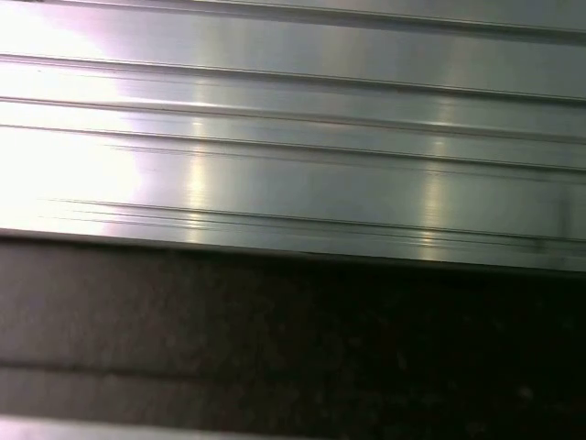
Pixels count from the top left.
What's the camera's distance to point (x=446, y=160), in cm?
21.0 cm
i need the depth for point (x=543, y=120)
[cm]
20.5 cm
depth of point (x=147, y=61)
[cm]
20.2 cm
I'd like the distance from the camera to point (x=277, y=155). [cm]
21.0 cm
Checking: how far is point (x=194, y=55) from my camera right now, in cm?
20.2 cm
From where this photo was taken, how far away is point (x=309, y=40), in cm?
20.3 cm
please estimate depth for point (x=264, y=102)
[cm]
20.1 cm
